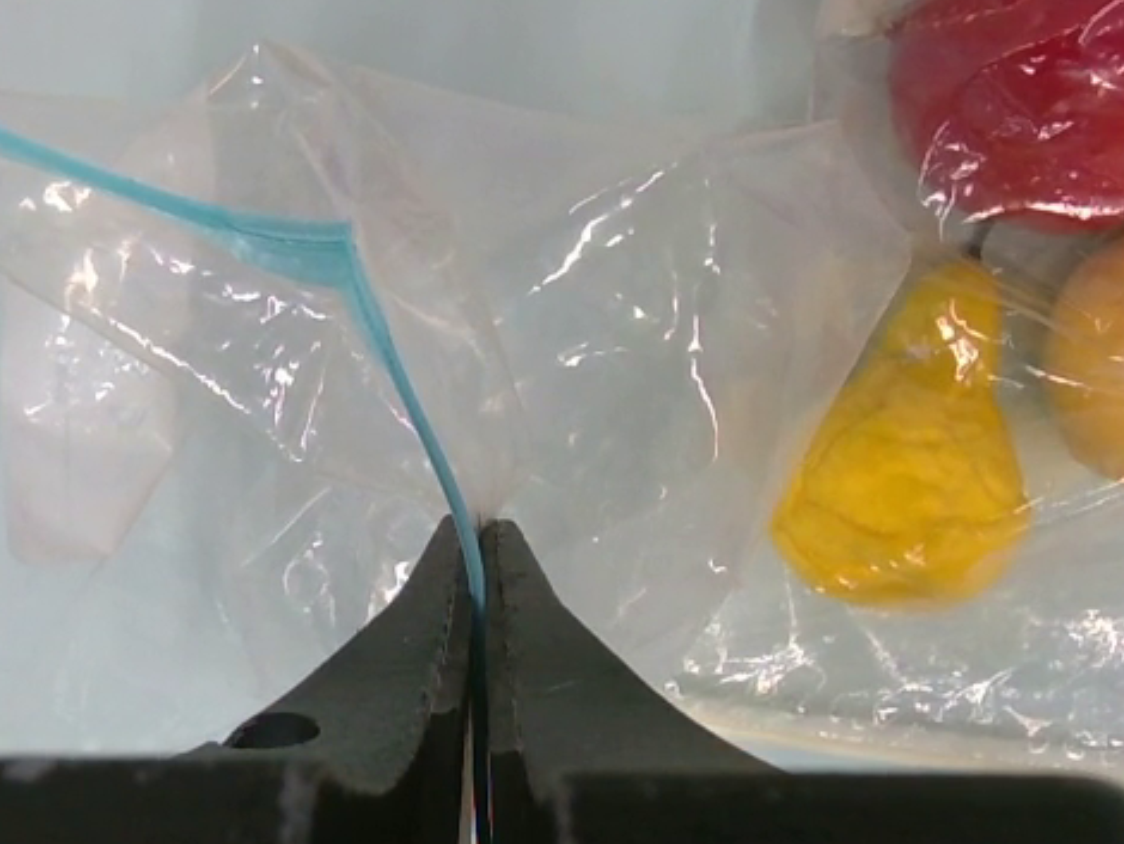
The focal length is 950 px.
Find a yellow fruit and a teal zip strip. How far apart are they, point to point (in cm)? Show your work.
Yellow fruit: at (905, 510), depth ≈ 21.9 cm
Teal zip strip: at (304, 252), depth ≈ 31.2 cm
Gap in the image plane ≈ 17.3 cm
Depth gap = 31.2 - 21.9 = 9.3 cm
Straight-line distance = √(gap in the image plane² + depth gap²) = √(17.3² + 9.3²) = 19.6 cm
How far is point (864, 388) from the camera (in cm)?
23.9
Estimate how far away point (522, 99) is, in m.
0.30
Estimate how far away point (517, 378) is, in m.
0.30
